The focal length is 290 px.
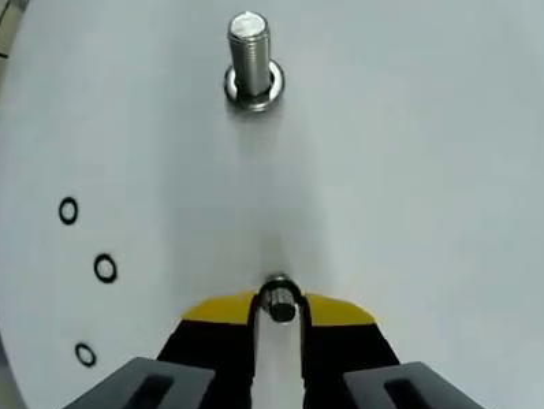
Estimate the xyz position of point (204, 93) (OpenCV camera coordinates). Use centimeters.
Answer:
(-4.3, -7.0, 17.2)

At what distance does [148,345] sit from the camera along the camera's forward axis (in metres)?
0.153

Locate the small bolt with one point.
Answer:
[280, 302]

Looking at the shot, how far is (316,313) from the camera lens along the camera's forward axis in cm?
9.4

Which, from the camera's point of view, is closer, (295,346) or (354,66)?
(295,346)

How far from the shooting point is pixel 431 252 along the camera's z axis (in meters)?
0.161

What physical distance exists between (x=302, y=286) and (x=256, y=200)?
55 mm

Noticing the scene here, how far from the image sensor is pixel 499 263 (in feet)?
0.525

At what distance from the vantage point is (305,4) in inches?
7.17

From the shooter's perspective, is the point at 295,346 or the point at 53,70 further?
the point at 53,70

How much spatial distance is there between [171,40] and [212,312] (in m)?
0.184

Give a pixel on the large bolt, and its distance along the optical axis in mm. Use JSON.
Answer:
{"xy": [253, 63], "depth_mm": 124}

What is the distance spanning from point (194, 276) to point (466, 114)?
0.709ft

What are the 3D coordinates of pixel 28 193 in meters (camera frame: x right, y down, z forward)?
(-0.184, -0.002, 0.163)

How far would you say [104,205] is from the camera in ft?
0.532

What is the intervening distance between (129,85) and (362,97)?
0.160 metres

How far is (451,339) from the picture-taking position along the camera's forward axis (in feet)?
0.505

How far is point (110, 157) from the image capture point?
0.545 ft
